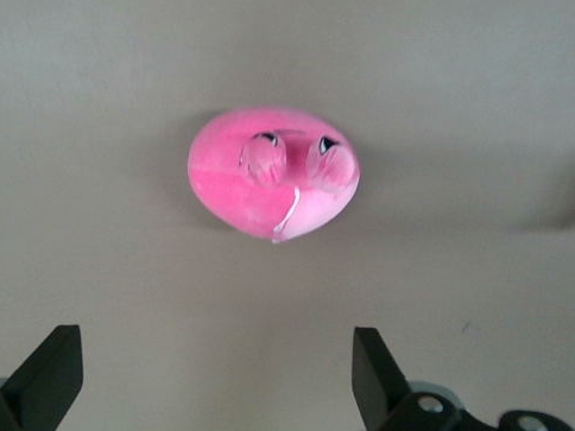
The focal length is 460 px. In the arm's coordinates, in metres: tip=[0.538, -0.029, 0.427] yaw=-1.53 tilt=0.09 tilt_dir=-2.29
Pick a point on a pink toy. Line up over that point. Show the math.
Pink toy: at (275, 170)
Where the gripper would land: (215, 194)
Gap right in the picture ≈ 0.054 m
Gap up in the picture ≈ 0.033 m
Picture right, in the arm's axes = (cos(yaw), sin(yaw)) = (cos(-1.53), sin(-1.53)) = (0.041, -0.999)
Picture up, in the arm's axes = (-sin(yaw), cos(yaw)) = (0.999, 0.041)
Move = gap right × picture right + gap up × picture up = 0.054 × (0.041, -0.999) + 0.033 × (0.999, 0.041) = (0.035, -0.053) m
Target = tip + move = (0.538, -0.029) + (0.035, -0.053) = (0.573, -0.082) m
Distance to move = √(0.035² + (-0.053)²) = 0.064 m
Lined up before moving (within 0.02 m)? 0.064 ≥ 0.02, so no
